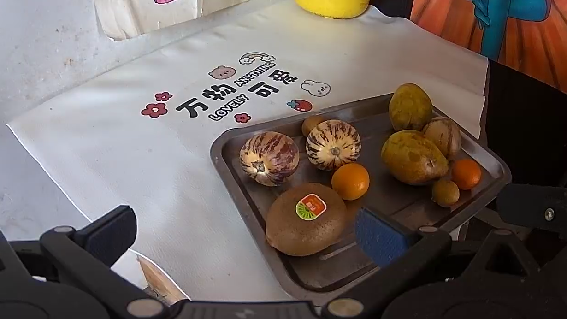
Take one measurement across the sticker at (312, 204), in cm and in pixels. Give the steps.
True size ~ 2.2 cm
Endpoints: (298, 216), (322, 198)
Apparent size = sqrt((322 - 298)**2 + (216 - 198)**2) = 30 px
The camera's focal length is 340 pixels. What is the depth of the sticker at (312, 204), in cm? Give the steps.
Depth = focal length * true size / apparent size = 340 * 2.2 / 30 = 24.9 cm
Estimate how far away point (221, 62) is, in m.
0.511
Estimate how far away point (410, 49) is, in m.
0.597
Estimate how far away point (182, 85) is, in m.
0.453
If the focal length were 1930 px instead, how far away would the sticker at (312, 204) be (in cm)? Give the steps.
Depth = focal length * true size / apparent size = 1930 * 2.2 / 30 = 141.5 cm
